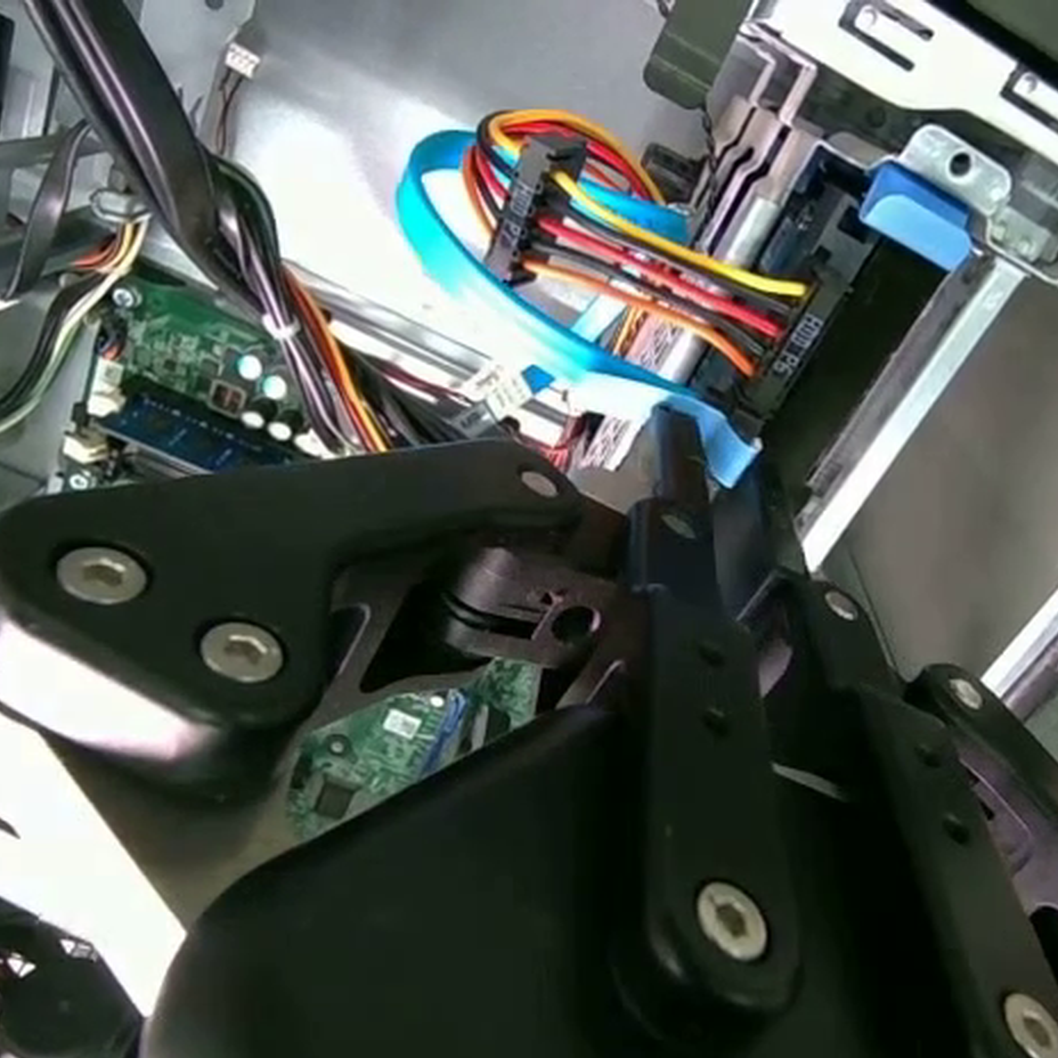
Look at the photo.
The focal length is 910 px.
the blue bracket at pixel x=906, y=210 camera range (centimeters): 13
